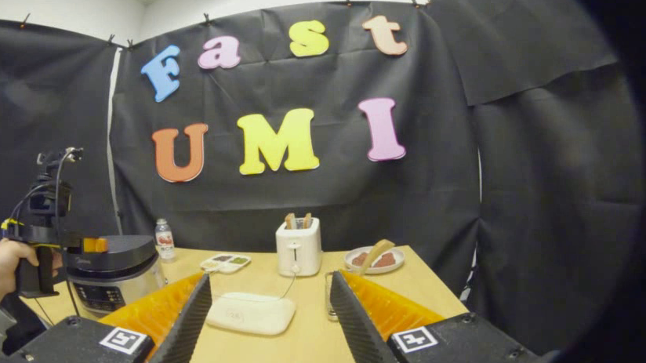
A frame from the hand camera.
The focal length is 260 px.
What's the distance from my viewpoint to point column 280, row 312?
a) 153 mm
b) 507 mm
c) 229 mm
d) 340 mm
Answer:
b) 507 mm
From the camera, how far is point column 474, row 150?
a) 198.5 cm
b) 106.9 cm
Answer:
b) 106.9 cm
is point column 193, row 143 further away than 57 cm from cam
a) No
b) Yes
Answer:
b) Yes
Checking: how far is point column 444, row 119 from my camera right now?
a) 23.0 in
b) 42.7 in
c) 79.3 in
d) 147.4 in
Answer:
b) 42.7 in
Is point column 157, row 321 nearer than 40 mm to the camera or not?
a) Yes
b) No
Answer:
b) No
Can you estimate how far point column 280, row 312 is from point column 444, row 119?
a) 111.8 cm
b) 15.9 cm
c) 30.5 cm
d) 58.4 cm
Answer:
a) 111.8 cm
